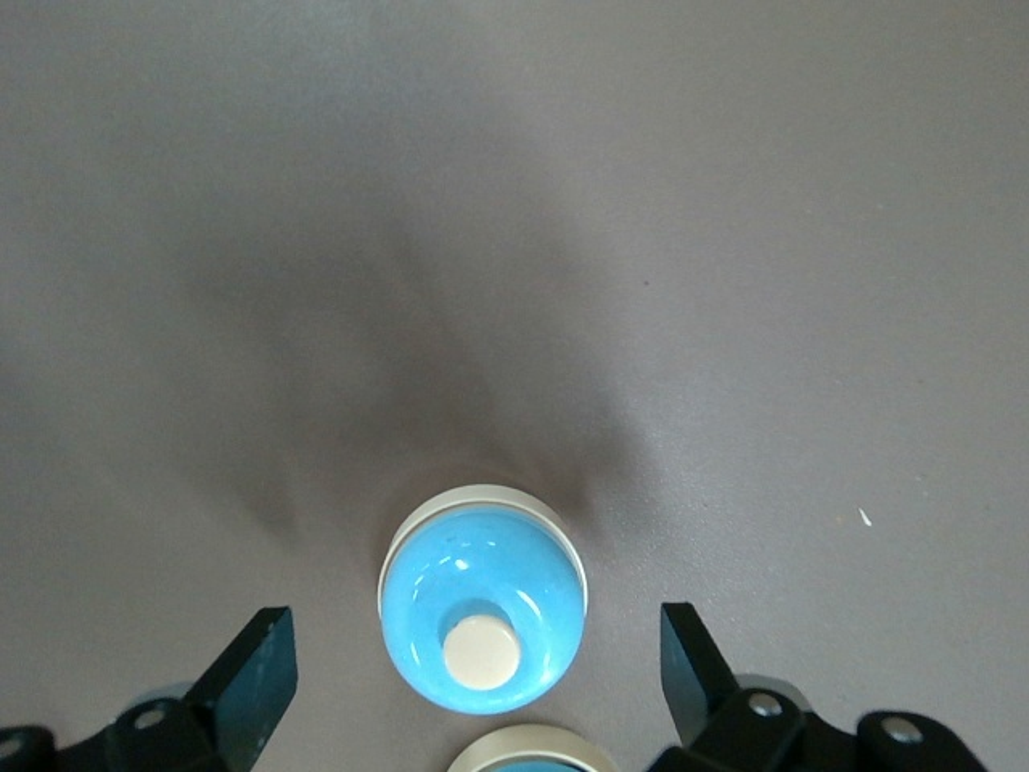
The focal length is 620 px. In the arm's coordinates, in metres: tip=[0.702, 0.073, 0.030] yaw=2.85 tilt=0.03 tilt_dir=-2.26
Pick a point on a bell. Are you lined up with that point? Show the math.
Bell: at (483, 599)
Spot straight below the gripper: (477, 615)
Offset right in the picture ~ 0.001 m
Offset up in the picture ~ 0.006 m
Picture right, in the arm's axes = (cos(yaw), sin(yaw)) = (cos(2.85), sin(2.85)) = (-0.958, 0.287)
Picture up, in the arm's axes = (-sin(yaw), cos(yaw)) = (-0.287, -0.958)
Move = offset right * picture right + offset up * picture up = 0.001 * (-0.958, 0.287) + 0.006 * (-0.287, -0.958) = (-0.003, -0.005) m
Goal = tip + move = (0.702, 0.073) + (-0.003, -0.005) = (0.699, 0.068) m
Length of the move = sqrt((-0.003)**2 + (-0.005)**2) = 0.006 m
Lined up (within 0.02 m)? 0.006 < 0.02, so yes
